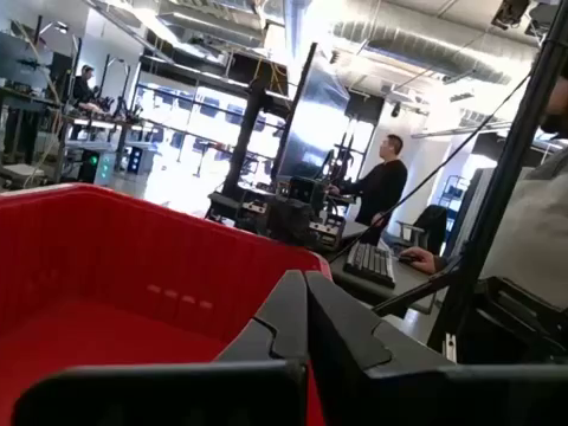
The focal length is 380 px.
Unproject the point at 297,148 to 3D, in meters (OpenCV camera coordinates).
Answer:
(0.043, -0.216, 1.295)

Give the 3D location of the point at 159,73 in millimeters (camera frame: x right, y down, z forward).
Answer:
(-1816, -2013, 5478)

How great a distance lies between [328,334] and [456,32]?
4616mm

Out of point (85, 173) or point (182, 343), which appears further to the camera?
point (85, 173)

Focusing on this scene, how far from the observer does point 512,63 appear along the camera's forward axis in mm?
3982

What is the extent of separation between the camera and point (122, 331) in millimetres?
525

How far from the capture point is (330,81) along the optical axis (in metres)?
1.367

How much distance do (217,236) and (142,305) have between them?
6.16 inches

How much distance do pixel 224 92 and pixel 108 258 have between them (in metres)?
5.253

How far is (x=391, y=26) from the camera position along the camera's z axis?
12.957 feet

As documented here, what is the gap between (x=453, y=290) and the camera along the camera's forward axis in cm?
75.3

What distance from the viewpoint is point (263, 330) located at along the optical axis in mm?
70

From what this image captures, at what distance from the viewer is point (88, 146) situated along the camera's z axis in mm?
4260

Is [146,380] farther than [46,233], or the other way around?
[46,233]

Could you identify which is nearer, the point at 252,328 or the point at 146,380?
the point at 146,380

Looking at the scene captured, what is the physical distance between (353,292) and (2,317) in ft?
2.679

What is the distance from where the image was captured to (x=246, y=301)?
552 mm
